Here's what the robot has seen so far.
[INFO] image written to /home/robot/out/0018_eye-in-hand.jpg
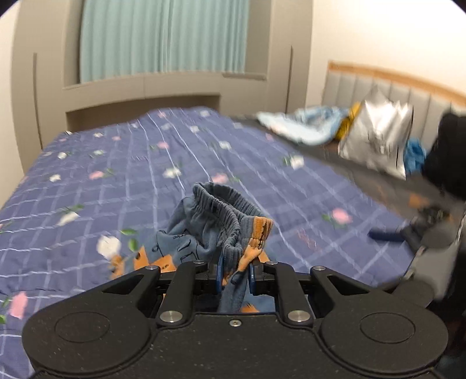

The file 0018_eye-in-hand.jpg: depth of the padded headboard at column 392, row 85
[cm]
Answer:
101.6 centimetres
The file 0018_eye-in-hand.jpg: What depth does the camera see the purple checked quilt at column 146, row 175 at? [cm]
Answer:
51.5 centimetres
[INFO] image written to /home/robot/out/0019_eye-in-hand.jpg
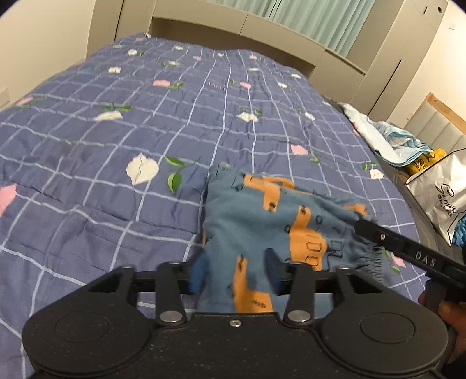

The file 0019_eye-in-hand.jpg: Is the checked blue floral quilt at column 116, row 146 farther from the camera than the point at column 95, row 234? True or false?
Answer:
true
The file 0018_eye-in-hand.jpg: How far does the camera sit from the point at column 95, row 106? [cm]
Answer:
139.1 centimetres
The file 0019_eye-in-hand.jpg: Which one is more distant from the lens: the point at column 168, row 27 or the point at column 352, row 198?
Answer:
the point at column 168, row 27
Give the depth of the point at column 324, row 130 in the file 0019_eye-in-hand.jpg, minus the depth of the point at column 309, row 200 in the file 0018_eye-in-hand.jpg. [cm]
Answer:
10.2 centimetres
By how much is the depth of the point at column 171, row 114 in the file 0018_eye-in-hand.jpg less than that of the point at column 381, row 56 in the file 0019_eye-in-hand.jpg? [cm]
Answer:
16.6 centimetres
